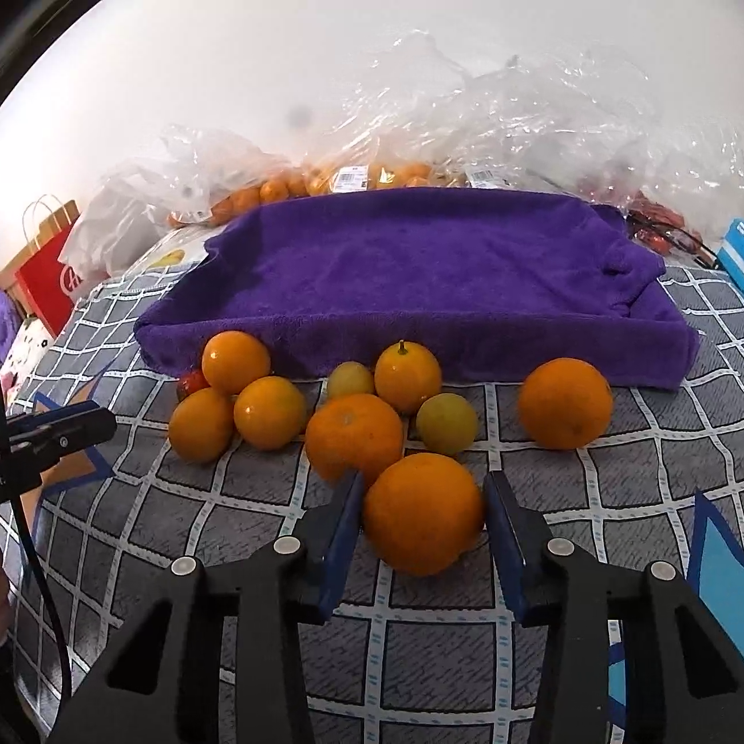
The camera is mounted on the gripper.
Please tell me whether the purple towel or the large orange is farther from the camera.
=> the purple towel
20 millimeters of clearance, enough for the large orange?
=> no
